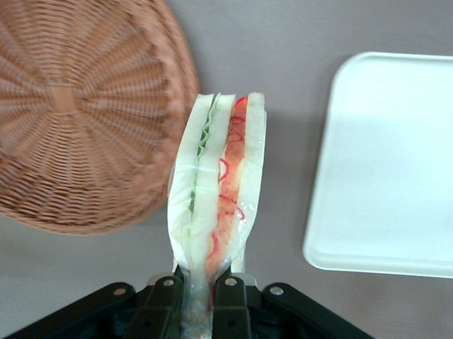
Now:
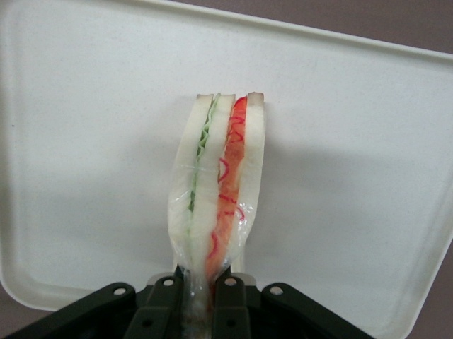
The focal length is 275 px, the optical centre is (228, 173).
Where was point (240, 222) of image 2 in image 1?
moved
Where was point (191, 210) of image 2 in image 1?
moved
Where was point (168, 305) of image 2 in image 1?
on the gripper
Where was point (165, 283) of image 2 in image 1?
on the gripper
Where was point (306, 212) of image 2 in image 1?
out of view
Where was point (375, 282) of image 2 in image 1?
out of view
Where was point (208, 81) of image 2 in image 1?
out of view
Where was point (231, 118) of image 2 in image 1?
moved
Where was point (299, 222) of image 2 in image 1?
out of view
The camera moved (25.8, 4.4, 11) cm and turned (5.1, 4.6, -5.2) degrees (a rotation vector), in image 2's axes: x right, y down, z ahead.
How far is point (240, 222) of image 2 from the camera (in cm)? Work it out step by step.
Match in image 1: it moved, so can't triangulate
Estimated depth ≈ 14.4 cm
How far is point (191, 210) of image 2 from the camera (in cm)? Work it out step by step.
Match in image 1: it moved, so can't triangulate
Estimated depth ≈ 14.9 cm
